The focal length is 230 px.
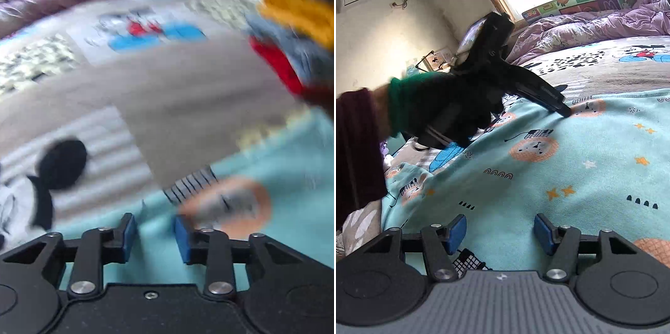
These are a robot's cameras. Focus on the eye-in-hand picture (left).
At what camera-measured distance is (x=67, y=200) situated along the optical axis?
17.6cm

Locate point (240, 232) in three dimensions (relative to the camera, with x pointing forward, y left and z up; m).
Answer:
(0.144, -0.049, -0.043)

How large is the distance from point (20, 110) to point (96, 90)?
117 mm

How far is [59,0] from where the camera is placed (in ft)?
2.361

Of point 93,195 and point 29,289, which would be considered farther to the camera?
point 93,195

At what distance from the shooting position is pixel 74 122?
23.7cm

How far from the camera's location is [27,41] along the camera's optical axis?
0.507 meters

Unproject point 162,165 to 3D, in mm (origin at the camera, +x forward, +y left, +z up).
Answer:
(192, 4, 1)

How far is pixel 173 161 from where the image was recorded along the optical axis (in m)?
0.194

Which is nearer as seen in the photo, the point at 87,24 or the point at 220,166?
the point at 220,166

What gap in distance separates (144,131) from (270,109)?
139 millimetres

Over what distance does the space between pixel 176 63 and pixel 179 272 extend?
10.58 inches

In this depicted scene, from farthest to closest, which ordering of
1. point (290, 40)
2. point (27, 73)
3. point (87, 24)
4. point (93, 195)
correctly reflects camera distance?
point (87, 24), point (27, 73), point (290, 40), point (93, 195)

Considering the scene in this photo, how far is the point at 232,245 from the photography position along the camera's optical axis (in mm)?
94

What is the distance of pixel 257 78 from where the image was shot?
0.887 ft

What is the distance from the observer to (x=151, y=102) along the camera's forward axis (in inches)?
9.69

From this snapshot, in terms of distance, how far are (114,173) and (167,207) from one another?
0.061 m

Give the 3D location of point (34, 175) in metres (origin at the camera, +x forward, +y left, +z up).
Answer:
(0.196, 0.126, -0.008)

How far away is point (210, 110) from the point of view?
231 mm

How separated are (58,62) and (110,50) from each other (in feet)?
0.331

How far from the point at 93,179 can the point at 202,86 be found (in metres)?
0.165

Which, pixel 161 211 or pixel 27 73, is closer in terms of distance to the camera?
pixel 161 211

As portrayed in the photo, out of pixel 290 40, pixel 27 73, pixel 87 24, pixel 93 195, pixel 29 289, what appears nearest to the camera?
pixel 29 289
